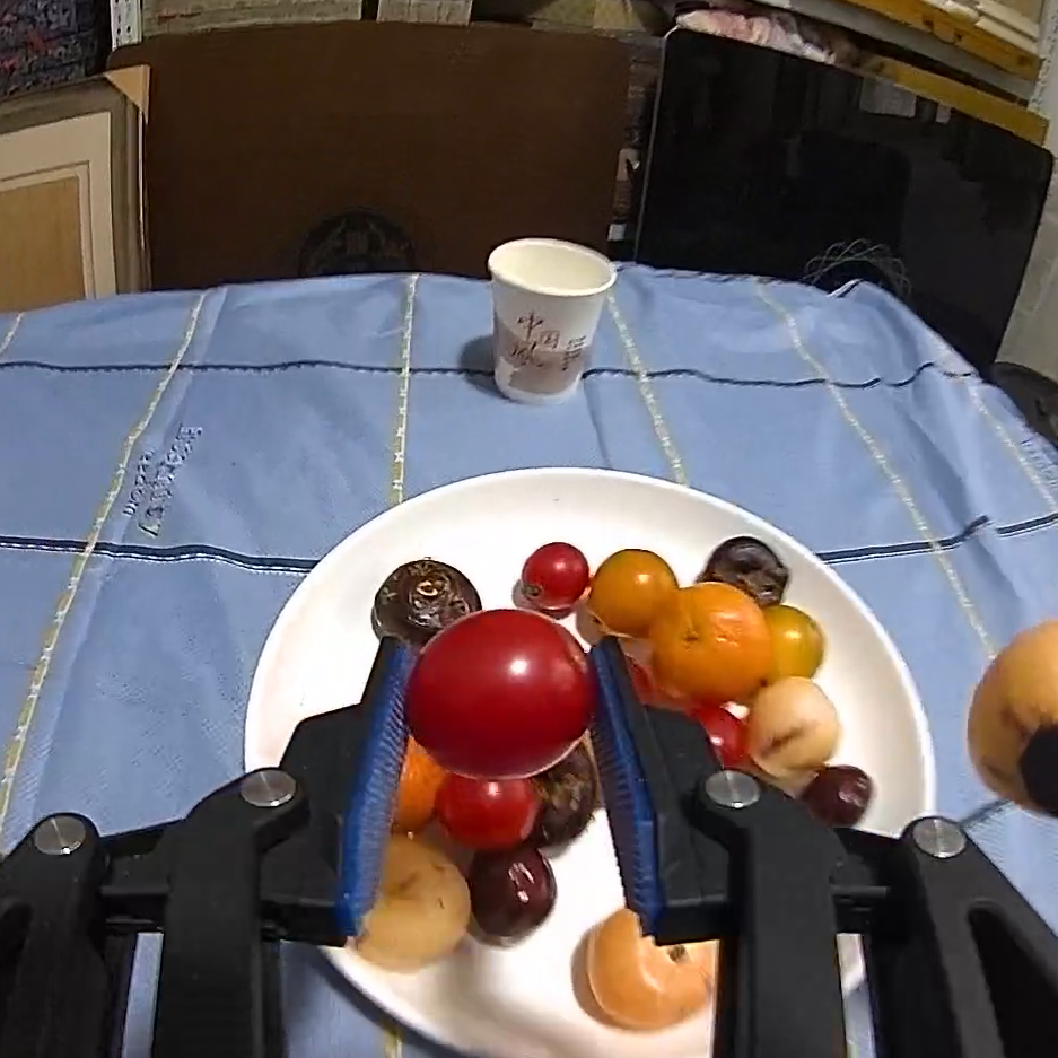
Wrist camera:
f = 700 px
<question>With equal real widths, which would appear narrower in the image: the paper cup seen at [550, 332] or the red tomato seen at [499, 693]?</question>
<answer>the paper cup</answer>
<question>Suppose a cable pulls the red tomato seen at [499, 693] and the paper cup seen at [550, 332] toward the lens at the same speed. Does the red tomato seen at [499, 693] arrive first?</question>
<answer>yes</answer>
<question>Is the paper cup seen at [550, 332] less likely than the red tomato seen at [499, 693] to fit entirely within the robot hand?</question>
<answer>yes</answer>
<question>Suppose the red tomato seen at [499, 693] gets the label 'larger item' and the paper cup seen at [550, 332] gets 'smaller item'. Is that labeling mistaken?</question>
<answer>yes</answer>
